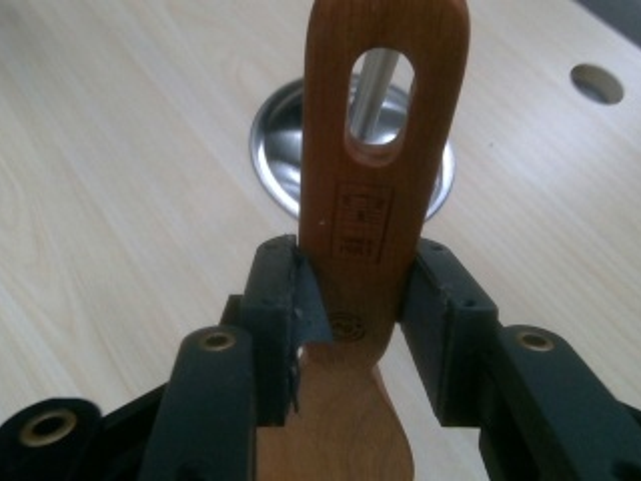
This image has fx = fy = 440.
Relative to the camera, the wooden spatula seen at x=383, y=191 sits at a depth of 8.1 centimeters.
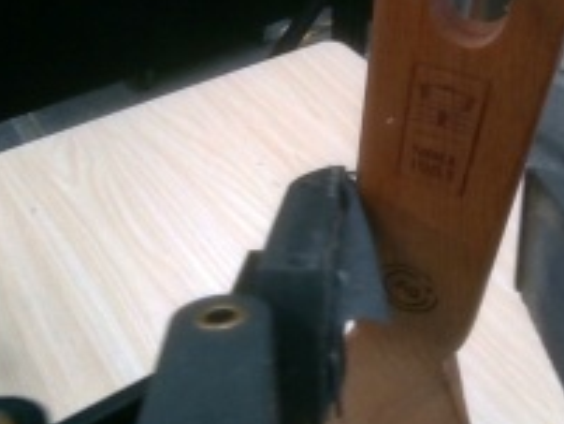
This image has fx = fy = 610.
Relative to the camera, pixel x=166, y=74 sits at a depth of 145.3 centimeters.
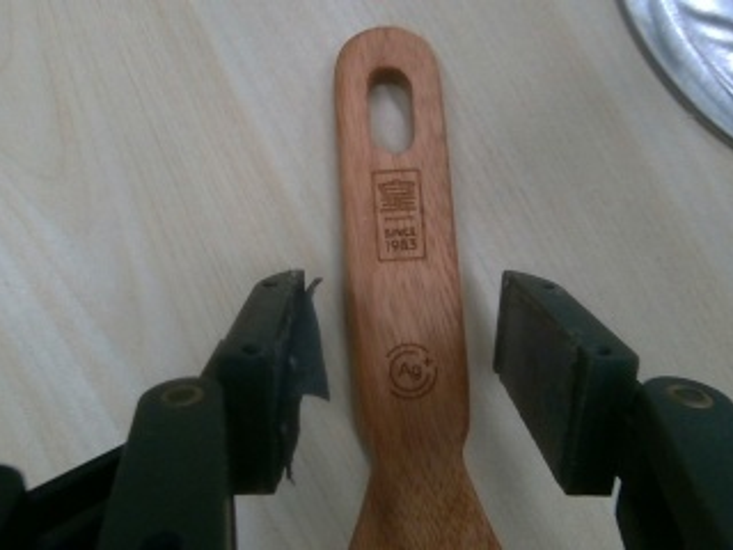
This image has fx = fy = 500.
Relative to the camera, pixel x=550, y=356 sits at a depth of 7.7 centimeters.
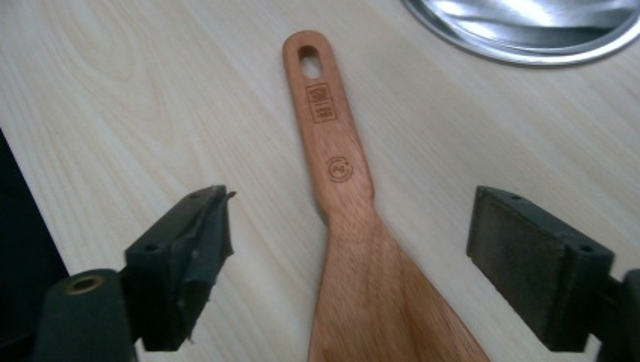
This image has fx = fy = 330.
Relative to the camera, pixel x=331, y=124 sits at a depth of 14.5 centimeters.
